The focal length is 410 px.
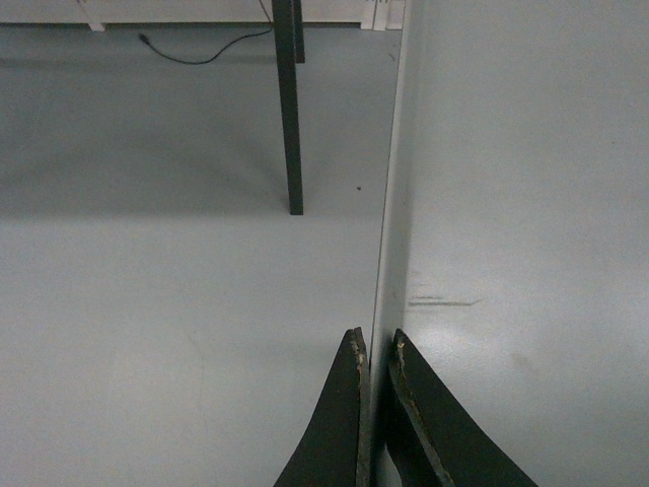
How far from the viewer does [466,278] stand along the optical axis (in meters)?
0.109

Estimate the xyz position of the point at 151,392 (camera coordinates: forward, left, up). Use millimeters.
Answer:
(903, 401, -311)

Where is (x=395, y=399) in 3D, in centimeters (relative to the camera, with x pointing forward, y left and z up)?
(8.2, -1.2, -3.0)

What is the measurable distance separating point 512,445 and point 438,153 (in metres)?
0.081

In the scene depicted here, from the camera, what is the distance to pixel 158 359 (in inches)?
36.73

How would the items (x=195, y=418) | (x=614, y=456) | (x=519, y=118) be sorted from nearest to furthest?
(x=614, y=456) → (x=519, y=118) → (x=195, y=418)

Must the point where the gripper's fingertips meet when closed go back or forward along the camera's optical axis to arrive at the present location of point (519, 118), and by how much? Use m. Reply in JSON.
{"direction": "forward", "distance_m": 0.035}

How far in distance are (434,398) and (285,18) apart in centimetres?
80.0

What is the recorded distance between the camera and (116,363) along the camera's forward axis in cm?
92.7

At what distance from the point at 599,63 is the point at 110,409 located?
3.368 ft

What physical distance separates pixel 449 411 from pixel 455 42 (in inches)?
5.03

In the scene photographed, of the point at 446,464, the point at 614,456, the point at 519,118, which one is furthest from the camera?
the point at 519,118

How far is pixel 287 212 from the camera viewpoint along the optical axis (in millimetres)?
1094

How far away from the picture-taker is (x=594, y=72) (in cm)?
14.4

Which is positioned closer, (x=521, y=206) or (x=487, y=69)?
(x=521, y=206)

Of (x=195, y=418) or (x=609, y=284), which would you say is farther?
(x=195, y=418)

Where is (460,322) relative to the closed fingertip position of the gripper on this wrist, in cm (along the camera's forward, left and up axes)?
(0.5, -2.4, 0.4)

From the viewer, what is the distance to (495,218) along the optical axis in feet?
0.379

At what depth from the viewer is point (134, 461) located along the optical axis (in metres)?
0.845

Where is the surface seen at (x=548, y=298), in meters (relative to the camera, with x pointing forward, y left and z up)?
(0.108, -0.056, -0.013)

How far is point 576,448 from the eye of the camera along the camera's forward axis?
0.098 meters

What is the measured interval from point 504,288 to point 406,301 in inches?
1.04

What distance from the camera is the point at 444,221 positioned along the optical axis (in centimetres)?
11.4

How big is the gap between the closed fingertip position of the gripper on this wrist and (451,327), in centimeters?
2.2

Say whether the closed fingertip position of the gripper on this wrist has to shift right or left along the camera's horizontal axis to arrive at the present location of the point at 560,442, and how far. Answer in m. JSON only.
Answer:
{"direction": "right", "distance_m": 0.045}

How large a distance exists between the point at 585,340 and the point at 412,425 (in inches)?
2.35
